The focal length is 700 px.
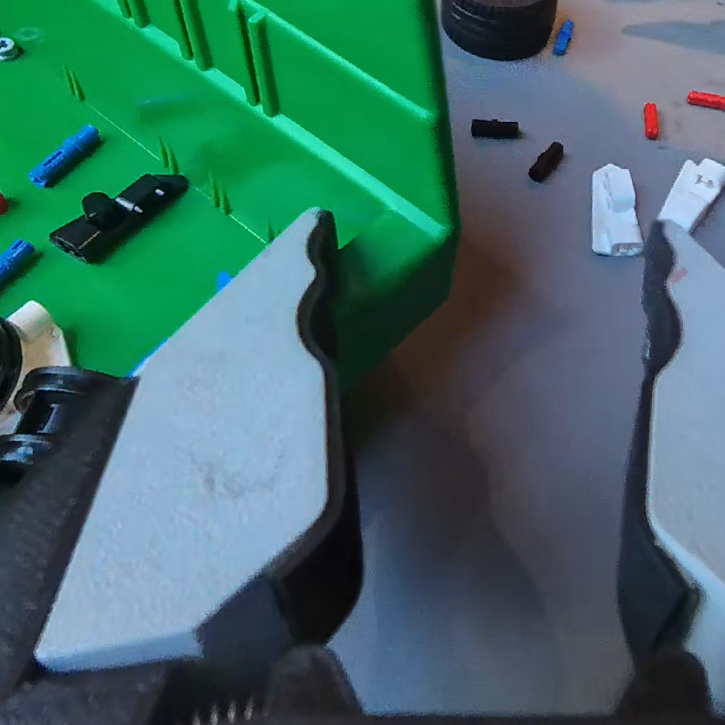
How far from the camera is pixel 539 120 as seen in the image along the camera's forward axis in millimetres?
232

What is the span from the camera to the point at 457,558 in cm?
16.6

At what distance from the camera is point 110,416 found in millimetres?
93

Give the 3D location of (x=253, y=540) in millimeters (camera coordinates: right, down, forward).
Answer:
(-10, 17, 76)

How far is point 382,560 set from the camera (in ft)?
0.55

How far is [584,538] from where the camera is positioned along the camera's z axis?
0.17m

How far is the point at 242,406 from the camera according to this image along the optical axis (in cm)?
9.1

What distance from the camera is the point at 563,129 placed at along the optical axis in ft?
0.75

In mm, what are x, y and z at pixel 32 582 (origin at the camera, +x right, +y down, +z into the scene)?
(-30, 20, 76)

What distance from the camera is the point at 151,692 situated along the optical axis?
6.6 cm

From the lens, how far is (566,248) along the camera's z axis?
0.20 metres
